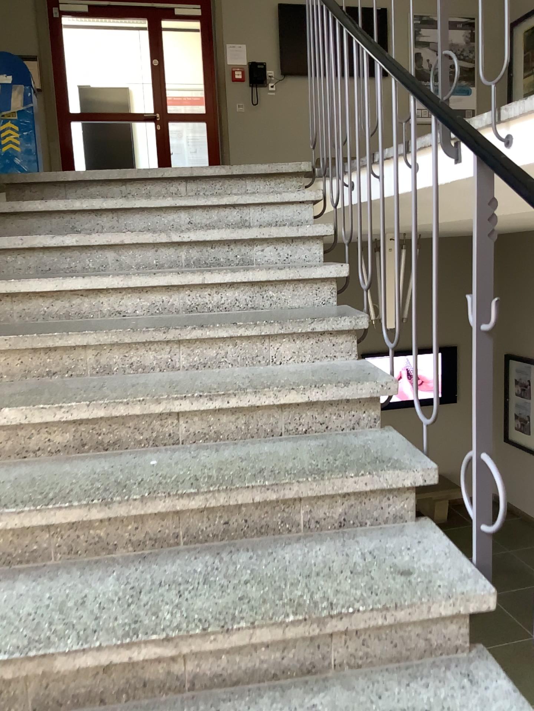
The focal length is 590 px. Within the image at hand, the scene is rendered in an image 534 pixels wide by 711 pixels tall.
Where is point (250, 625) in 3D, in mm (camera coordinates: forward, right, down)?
(1188, -31, 557)

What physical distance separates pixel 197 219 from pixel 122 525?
65.2 inches

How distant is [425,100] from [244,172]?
151 cm

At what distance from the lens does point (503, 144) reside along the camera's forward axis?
6.62ft

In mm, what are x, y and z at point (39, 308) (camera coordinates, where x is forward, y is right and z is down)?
(2230, -855, -149)

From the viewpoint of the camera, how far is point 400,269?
69.6 inches

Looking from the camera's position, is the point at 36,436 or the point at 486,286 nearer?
the point at 486,286

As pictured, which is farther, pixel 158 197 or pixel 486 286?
pixel 158 197

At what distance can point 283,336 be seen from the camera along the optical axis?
203cm

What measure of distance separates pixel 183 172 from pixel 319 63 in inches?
33.7

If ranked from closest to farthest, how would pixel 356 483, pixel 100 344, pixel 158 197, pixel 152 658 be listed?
pixel 152 658
pixel 356 483
pixel 100 344
pixel 158 197

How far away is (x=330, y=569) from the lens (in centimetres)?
135

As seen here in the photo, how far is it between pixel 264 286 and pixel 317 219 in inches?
24.3

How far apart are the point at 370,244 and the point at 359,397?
2.10 ft

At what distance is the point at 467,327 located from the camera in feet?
4.84

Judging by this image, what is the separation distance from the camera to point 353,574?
1318 mm

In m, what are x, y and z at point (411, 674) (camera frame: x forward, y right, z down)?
(1.23, 0.30, 0.68)

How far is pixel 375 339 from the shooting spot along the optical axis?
199 centimetres

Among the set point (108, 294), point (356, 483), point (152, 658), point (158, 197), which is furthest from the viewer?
point (158, 197)

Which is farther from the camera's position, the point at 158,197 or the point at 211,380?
the point at 158,197

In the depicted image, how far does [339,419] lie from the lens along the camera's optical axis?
1.77m

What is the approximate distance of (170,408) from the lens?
1.70m

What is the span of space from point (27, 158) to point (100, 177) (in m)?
1.82
